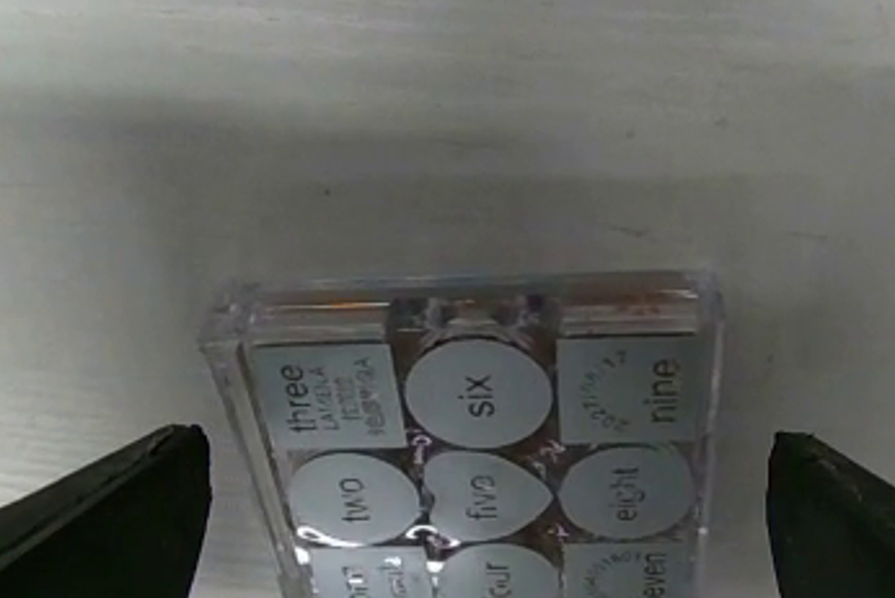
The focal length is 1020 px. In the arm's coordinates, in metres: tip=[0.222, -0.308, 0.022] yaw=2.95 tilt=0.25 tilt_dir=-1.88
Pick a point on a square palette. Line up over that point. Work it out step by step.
Square palette: at (477, 451)
Spot straight below the gripper: (482, 452)
Gap right in the picture ≈ -0.001 m
Gap up in the picture ≈ 0.005 m
Picture right, in the arm's axes = (cos(yaw), sin(yaw)) = (cos(2.95), sin(2.95)) = (-0.982, 0.190)
Picture up, in the arm's axes = (-sin(yaw), cos(yaw)) = (-0.190, -0.982)
Move = gap right * picture right + gap up * picture up = -0.001 * (-0.982, 0.190) + 0.005 * (-0.190, -0.982) = (0.000, -0.005) m
Target = tip + move = (0.222, -0.308) + (0.000, -0.005) = (0.222, -0.313) m
Length of the move = sqrt(0.000^2 + (-0.005)^2) = 0.005 m
Lined up before the move (within 0.02 m)? 0.005 < 0.02, so yes
